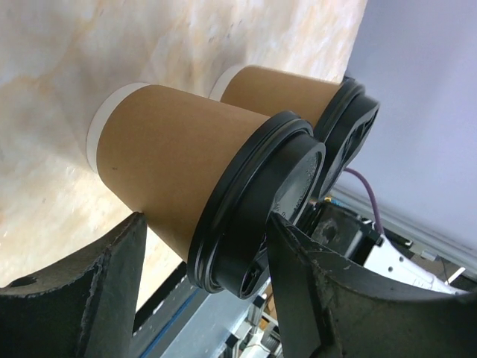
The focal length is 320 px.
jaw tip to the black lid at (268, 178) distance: 4.1 centimetres
